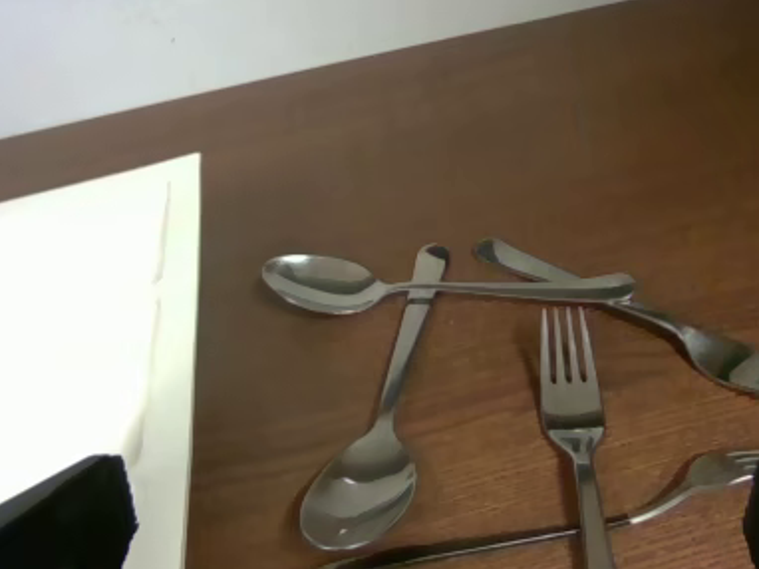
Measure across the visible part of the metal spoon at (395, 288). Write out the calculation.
True span ~ 18.9 cm
Edges: (264, 280), (615, 303)
Span in pixels = sqrt((615 - 264)**2 + (303 - 280)**2) = 352 px
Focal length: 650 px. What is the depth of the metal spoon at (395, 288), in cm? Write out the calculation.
Distance = focal length * true span / span in pixels = 650 * 18.9 / 352 = 34.9 cm
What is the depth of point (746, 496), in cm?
24.1
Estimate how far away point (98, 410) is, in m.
0.31
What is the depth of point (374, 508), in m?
0.25
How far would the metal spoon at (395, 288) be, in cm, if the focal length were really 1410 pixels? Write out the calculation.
Distance = focal length * true span / span in pixels = 1410 * 18.9 / 352 = 75.7 cm
